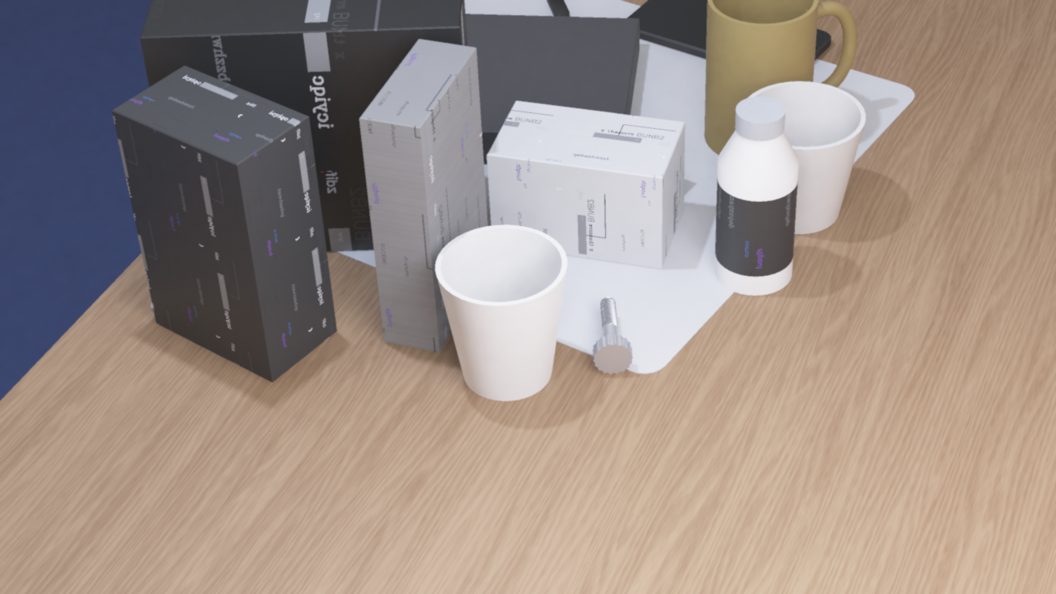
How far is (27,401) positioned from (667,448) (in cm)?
39.1

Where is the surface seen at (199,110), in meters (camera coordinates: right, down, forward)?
(-0.191, -0.109, 1.104)

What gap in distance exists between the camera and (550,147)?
3.999 ft

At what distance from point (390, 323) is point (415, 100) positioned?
154mm

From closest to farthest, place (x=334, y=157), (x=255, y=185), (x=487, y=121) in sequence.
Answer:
(x=255, y=185)
(x=334, y=157)
(x=487, y=121)

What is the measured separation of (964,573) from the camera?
1017 mm

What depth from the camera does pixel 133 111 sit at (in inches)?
43.57

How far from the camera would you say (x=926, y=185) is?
129.6 centimetres

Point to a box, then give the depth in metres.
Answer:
(228, 220), 1.094 metres

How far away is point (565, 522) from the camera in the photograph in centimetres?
105.8

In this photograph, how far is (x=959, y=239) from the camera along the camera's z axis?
1.248 meters

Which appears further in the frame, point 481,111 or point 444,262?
point 481,111

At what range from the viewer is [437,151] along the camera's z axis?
1105mm

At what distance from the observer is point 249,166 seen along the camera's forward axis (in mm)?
1069

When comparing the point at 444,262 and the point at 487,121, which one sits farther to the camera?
the point at 487,121

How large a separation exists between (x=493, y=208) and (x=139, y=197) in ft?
0.768

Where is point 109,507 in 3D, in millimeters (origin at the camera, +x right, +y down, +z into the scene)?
(-239, 120, 1081)

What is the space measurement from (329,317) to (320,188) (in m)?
0.096
